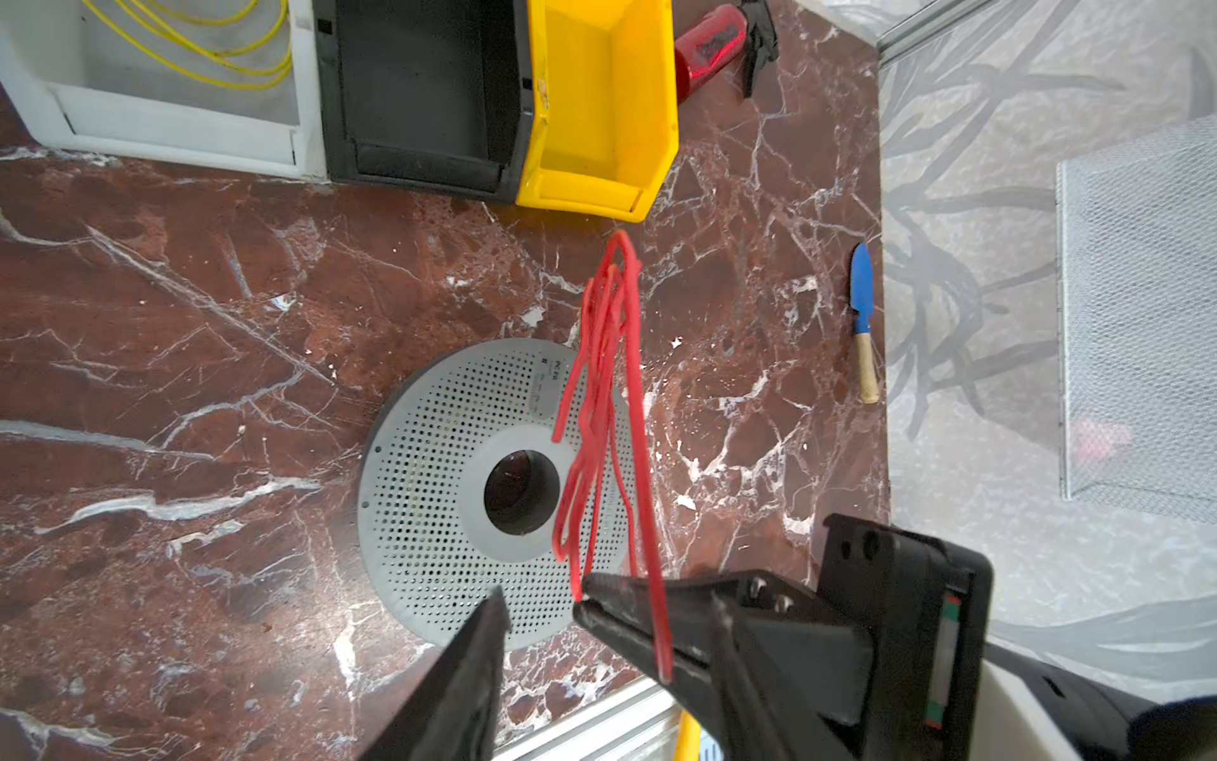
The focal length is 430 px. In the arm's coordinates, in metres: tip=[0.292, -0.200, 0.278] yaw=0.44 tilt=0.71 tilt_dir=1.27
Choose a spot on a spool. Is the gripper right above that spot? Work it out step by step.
Spool: pixel (428, 461)
Going straight down, the gripper lands at: (439, 477)
Offset right in the picture ≈ -0.006 m
Offset up in the picture ≈ 0.009 m
Picture right, in the arm's axes = (cos(yaw), sin(yaw)) = (cos(0.44), sin(0.44)) = (0.905, 0.426)
Picture up, in the arm's axes = (-sin(yaw), cos(yaw)) = (-0.426, 0.905)
Move = offset right · picture right + offset up · picture up = -0.006 · (0.905, 0.426) + 0.009 · (-0.426, 0.905) = (-0.009, 0.006) m
New position = tip + move = (0.292, -0.200) + (-0.009, 0.006) = (0.283, -0.194) m
Length of the move = √((-0.009)² + 0.006²) = 0.011 m
Lined up (within 0.02 m)? 0.011 < 0.02, so yes
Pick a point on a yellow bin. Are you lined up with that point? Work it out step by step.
Yellow bin: pixel (593, 191)
Going straight down, the gripper lands at: (439, 477)
Offset right in the picture ≈ 0.119 m
Offset up in the picture ≈ 0.204 m
Picture right, in the arm's axes = (cos(yaw), sin(yaw)) = (cos(0.44), sin(0.44)) = (0.905, 0.426)
Picture up, in the arm's axes = (-sin(yaw), cos(yaw)) = (-0.426, 0.905)
Move = offset right · picture right + offset up · picture up = 0.119 · (0.905, 0.426) + 0.204 · (-0.426, 0.905) = (0.021, 0.235) m
New position = tip + move = (0.292, -0.200) + (0.021, 0.235) = (0.313, 0.035) m
Length of the move = √(0.021² + 0.235²) = 0.236 m
Lined up (within 0.02 m)? 0.236 ≥ 0.02, so no
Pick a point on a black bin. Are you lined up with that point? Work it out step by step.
Black bin: pixel (422, 165)
Going straight down, the gripper lands at: (439, 477)
Offset right in the picture ≈ -0.009 m
Offset up in the picture ≈ 0.191 m
Picture right, in the arm's axes = (cos(yaw), sin(yaw)) = (cos(0.44), sin(0.44)) = (0.905, 0.426)
Picture up, in the arm's axes = (-sin(yaw), cos(yaw)) = (-0.426, 0.905)
Move = offset right · picture right + offset up · picture up = -0.009 · (0.905, 0.426) + 0.191 · (-0.426, 0.905) = (-0.090, 0.169) m
New position = tip + move = (0.292, -0.200) + (-0.090, 0.169) = (0.202, -0.031) m
Length of the move = √((-0.090)² + 0.169²) = 0.191 m
Lined up (within 0.02 m)? 0.191 ≥ 0.02, so no
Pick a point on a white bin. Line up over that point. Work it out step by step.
White bin: pixel (165, 125)
Going straight down, the gripper lands at: (439, 477)
Offset right in the picture ≈ -0.134 m
Offset up in the picture ≈ 0.180 m
Picture right, in the arm's axes = (cos(yaw), sin(yaw)) = (cos(0.44), sin(0.44)) = (0.905, 0.426)
Picture up, in the arm's axes = (-sin(yaw), cos(yaw)) = (-0.426, 0.905)
Move = offset right · picture right + offset up · picture up = -0.134 · (0.905, 0.426) + 0.180 · (-0.426, 0.905) = (-0.198, 0.106) m
New position = tip + move = (0.292, -0.200) + (-0.198, 0.106) = (0.094, -0.094) m
Length of the move = √((-0.198)² + 0.106²) = 0.225 m
Already lined up (within 0.02 m)? 0.225 ≥ 0.02, so no
